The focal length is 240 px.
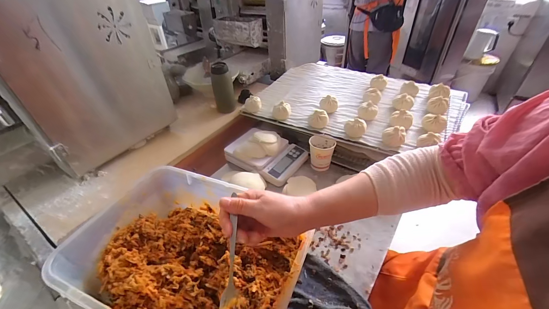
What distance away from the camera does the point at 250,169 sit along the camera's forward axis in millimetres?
707

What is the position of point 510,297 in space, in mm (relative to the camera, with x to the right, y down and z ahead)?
(200, 122, 208)

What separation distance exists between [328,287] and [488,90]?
2.608 m

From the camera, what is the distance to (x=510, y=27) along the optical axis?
2.004 m

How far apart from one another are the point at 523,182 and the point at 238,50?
46.30 inches

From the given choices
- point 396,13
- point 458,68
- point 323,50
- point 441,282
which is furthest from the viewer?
point 323,50

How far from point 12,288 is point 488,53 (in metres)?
2.922

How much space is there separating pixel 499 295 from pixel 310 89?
781 millimetres

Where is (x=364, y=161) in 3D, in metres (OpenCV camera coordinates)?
(0.265, 0.020, 0.724)

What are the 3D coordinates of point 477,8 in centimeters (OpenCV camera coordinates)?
(131.1, -94.1, 157.6)

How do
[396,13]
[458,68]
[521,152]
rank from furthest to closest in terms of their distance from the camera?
[458,68]
[396,13]
[521,152]

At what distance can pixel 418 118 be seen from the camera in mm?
736

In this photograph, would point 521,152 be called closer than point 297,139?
Yes

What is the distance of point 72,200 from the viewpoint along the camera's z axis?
60.2 centimetres

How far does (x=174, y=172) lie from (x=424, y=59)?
1952 millimetres

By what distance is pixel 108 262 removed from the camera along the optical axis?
1.467ft

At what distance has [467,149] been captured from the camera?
11.89 inches

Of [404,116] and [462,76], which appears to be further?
[462,76]

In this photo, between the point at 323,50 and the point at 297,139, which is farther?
the point at 323,50

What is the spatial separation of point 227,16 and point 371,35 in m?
1.276

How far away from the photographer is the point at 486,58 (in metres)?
2.014

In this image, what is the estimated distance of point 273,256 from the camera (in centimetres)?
45.4

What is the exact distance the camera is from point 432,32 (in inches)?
66.09
